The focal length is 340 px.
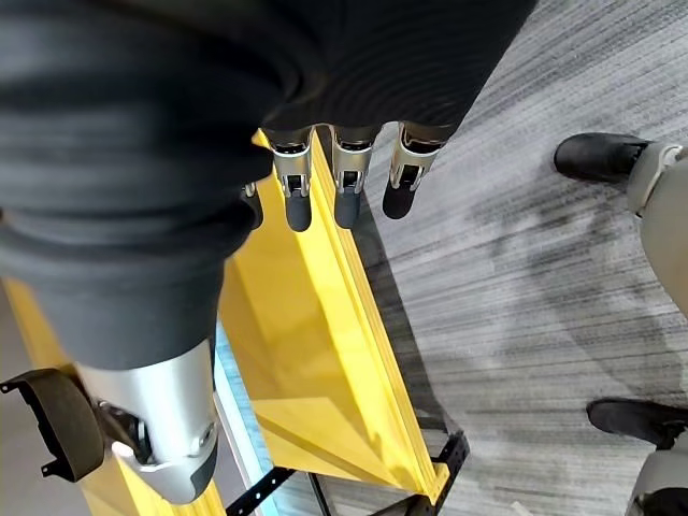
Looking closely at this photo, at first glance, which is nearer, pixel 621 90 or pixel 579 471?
pixel 621 90

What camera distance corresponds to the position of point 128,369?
66 mm

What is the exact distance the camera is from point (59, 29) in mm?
37

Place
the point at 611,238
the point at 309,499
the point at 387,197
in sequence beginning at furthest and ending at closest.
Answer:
1. the point at 309,499
2. the point at 611,238
3. the point at 387,197

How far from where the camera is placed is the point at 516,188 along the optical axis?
1.808ft

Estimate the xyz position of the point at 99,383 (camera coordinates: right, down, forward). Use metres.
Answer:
(-0.046, 0.022, 0.068)

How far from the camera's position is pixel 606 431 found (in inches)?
21.58

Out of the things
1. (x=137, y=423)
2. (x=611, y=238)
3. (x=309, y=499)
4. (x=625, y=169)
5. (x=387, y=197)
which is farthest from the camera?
(x=309, y=499)

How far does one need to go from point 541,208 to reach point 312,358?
0.47 meters

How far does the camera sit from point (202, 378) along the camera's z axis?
76 millimetres

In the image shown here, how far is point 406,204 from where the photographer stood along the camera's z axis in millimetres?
166

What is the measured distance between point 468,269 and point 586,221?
0.613 feet

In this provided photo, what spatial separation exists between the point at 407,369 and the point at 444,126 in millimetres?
725

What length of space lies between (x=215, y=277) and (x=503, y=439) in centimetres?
77.4

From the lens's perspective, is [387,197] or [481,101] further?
[481,101]

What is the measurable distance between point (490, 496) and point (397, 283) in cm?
48.9

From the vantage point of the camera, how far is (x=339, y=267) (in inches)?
21.39

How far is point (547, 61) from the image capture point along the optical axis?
1.594 feet

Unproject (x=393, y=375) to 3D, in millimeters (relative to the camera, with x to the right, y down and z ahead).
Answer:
(112, 167, 562)

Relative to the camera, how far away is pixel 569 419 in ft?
1.94

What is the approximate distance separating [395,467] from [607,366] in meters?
0.38

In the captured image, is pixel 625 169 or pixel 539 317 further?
pixel 539 317

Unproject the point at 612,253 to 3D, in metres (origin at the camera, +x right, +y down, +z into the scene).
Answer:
(0.426, -0.033, 0.505)
